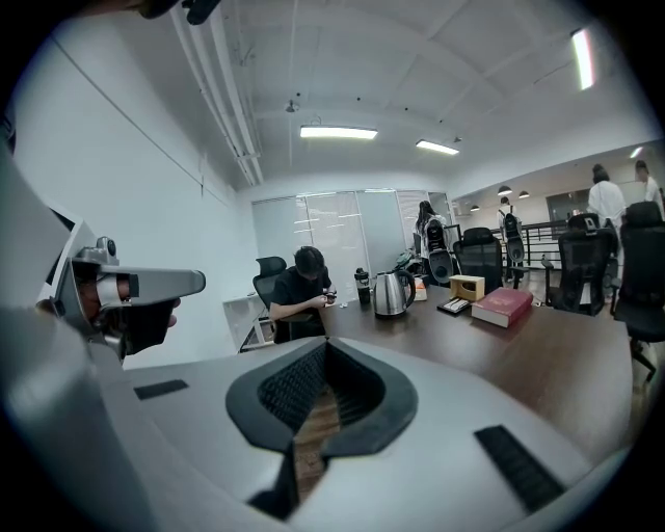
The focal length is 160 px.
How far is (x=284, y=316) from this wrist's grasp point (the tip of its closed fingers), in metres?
1.032

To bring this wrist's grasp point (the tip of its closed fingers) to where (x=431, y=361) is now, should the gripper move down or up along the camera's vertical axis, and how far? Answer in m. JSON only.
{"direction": "down", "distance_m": 0.224}

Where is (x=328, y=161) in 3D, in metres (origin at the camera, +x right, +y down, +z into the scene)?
(-0.038, -2.221, 3.123)

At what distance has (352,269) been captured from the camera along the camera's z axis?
329.3 centimetres

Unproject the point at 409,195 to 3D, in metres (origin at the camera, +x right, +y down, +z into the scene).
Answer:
(2.052, -1.718, 3.644)

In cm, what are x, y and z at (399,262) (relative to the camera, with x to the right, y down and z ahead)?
(32.3, 0.1, 70.1)

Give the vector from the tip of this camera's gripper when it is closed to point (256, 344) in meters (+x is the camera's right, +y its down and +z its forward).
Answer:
(-1.002, 1.064, 1.766)

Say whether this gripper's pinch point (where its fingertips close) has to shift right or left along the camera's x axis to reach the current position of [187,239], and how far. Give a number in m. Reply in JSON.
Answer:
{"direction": "left", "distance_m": 1.325}

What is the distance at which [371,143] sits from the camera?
312.7 centimetres

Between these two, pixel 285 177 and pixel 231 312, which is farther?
pixel 285 177

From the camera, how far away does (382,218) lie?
11.319ft

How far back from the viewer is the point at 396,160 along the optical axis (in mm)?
3526

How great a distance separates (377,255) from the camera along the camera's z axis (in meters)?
3.420

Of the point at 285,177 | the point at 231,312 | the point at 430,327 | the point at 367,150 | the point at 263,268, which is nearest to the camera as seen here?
the point at 430,327

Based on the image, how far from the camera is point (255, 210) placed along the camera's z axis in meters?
2.825

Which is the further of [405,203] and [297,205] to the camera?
[405,203]

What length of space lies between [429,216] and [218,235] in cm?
292.2

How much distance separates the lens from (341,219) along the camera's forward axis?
3233 millimetres

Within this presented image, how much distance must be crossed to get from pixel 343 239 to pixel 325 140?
2.159m

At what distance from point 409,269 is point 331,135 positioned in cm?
301.3

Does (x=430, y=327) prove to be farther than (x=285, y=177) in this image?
No

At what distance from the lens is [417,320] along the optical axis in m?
0.598

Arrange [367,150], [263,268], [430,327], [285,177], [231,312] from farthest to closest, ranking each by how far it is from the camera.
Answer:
[367,150] > [285,177] > [231,312] > [263,268] > [430,327]

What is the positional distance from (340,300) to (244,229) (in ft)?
7.835

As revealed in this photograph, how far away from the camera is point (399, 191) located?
3570mm

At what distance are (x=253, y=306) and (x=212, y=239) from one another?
0.971 meters

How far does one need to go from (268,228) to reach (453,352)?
312.4cm
